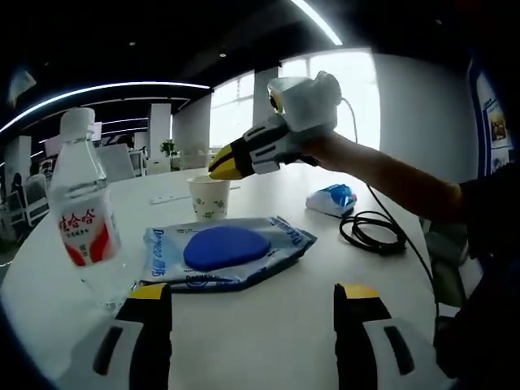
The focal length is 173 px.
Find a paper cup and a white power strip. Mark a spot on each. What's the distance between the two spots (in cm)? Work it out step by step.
Paper cup: at (209, 199), depth ≈ 25.9 cm
White power strip: at (171, 197), depth ≈ 44.3 cm
Difference across the image ≈ 17.0 cm
Depth difference = 44.3 - 25.9 = 18.4 cm
Straight-line distance = sqrt(difference across the image^2 + depth difference^2) = sqrt(17.0^2 + 18.4^2) = 25.1 cm
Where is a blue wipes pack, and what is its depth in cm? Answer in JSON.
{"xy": [223, 252], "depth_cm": 20.0}
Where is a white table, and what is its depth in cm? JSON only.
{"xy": [268, 341], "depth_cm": 10.5}
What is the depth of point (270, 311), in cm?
13.6
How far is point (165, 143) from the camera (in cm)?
316.8
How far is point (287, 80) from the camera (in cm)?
14.8
